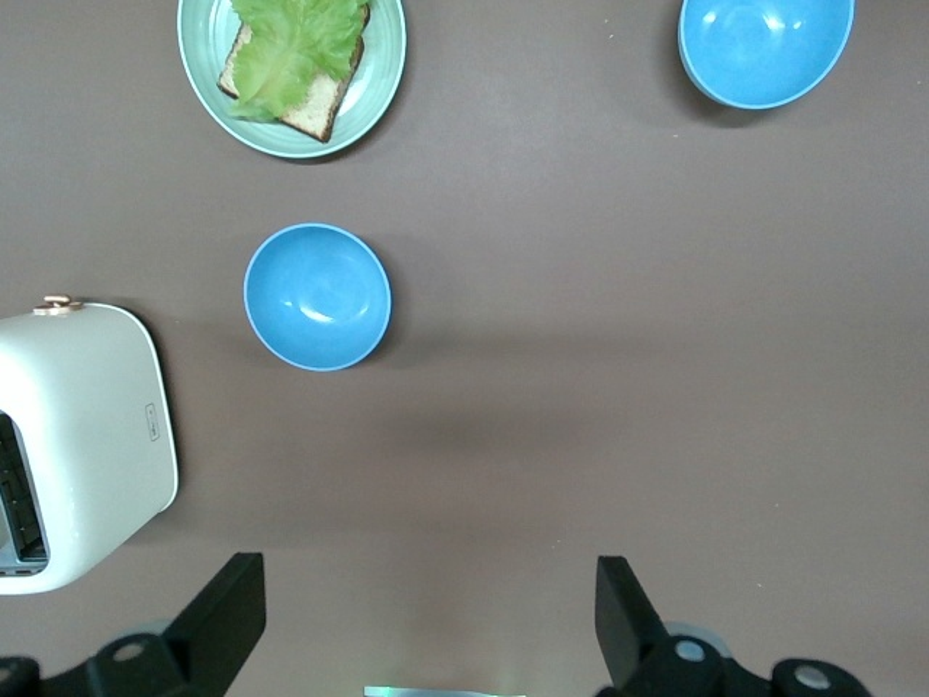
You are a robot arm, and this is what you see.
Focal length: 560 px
If only the right half of the picture were kept, would the blue bowl at [317, 286] be cropped out? Answer: yes
Should a rope on the pale-green plate at [208, 22] be pulled rightwards to centre it in the frame? Answer: yes
